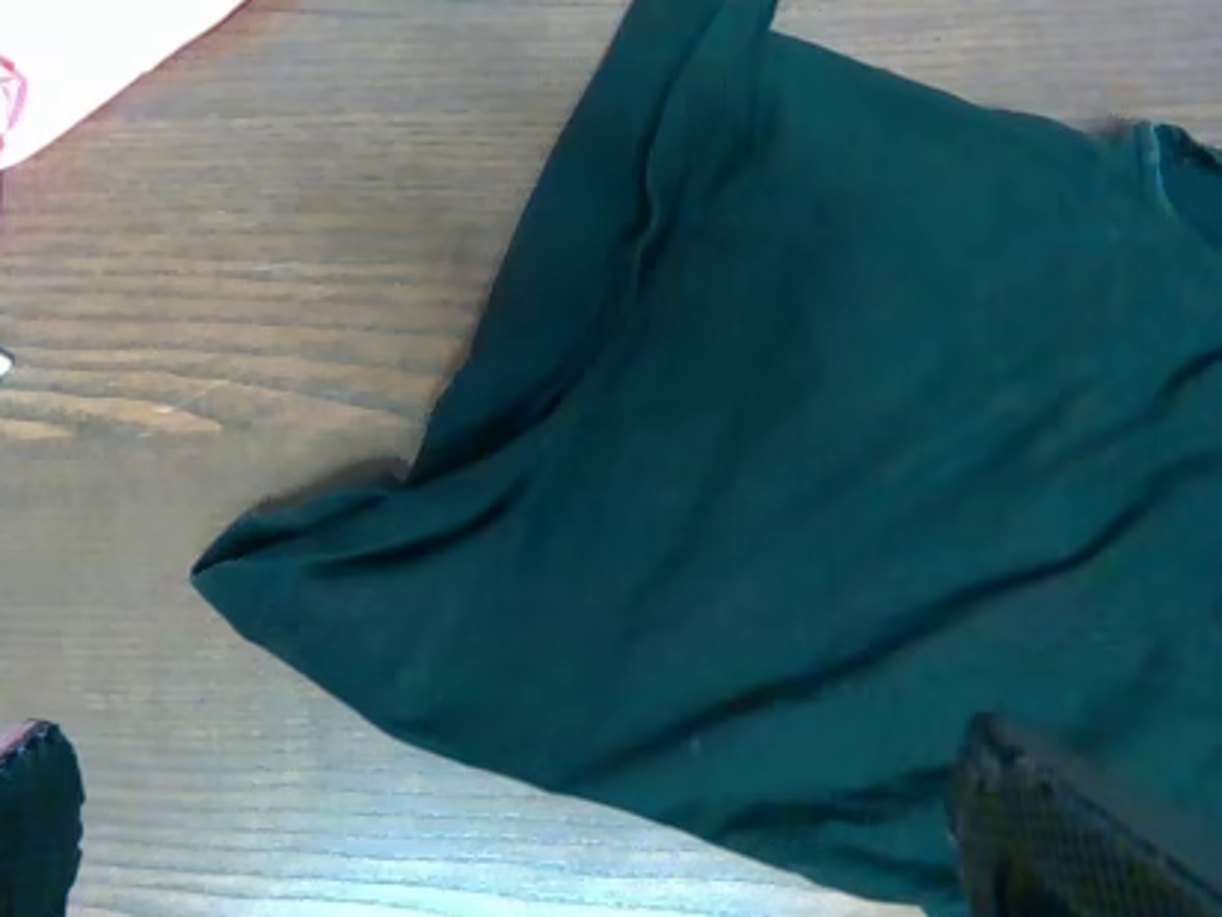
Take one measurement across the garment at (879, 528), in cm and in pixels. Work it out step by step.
Physical span ~ 31.5 cm
Edges: (768, 860), (1018, 118)
Apparent span = sqrt((1018 - 768)**2 + (860 - 118)**2) = 783 px
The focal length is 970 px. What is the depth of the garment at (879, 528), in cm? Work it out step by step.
Distance = focal length * physical span / apparent span = 970 * 31.5 / 783 = 39.0 cm
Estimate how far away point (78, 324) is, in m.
0.39
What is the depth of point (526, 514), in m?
0.36
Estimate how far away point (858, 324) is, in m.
0.38
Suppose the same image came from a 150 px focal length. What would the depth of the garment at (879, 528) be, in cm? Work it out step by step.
Distance = focal length * physical span / apparent span = 150 * 31.5 / 783 = 6.0 cm
